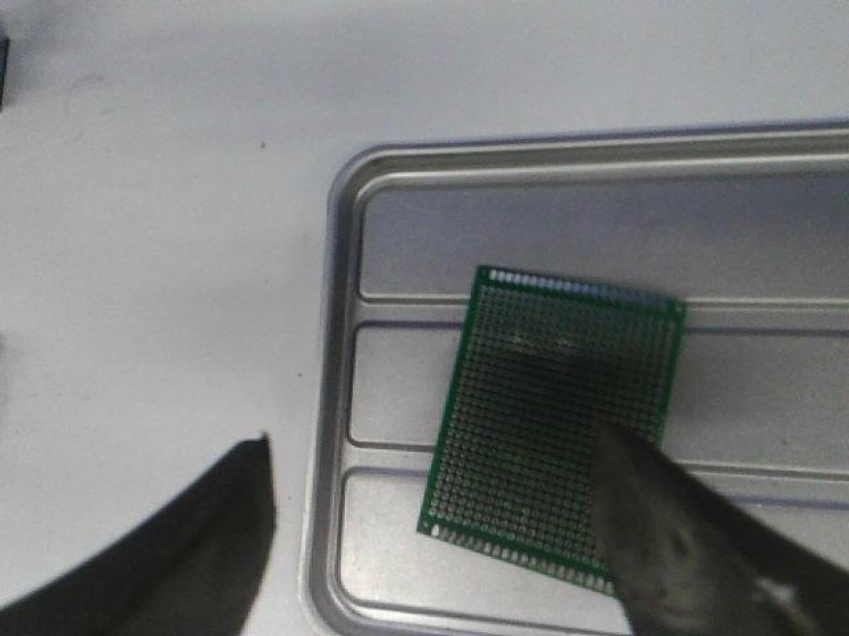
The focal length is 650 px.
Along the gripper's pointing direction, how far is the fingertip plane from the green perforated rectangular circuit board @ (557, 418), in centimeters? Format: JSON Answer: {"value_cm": 6.8}
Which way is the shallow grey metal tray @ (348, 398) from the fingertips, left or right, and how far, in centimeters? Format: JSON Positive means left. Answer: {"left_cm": 2.6}
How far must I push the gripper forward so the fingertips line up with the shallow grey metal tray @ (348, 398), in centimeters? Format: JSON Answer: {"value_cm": 8.3}
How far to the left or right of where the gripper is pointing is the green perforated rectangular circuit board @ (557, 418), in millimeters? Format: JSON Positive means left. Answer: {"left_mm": -36}
